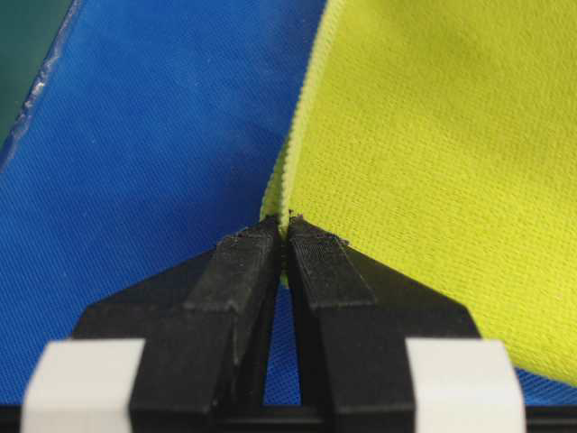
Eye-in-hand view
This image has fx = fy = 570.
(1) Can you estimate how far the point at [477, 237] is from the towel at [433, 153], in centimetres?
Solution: 2.8 cm.
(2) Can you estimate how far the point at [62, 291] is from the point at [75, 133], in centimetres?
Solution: 5.3 cm.
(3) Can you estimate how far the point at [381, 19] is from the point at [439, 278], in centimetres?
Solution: 8.4 cm.
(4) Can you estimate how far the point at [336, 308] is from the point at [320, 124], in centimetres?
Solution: 9.1 cm.
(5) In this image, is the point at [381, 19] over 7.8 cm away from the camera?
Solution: Yes.
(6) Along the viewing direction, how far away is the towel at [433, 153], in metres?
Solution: 0.167 m.
